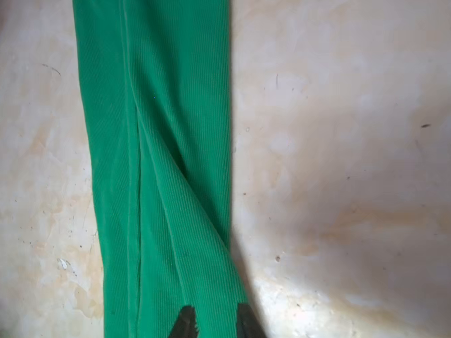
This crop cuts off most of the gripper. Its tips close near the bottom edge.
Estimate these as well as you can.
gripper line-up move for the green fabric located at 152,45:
left 44 mm; up 105 mm
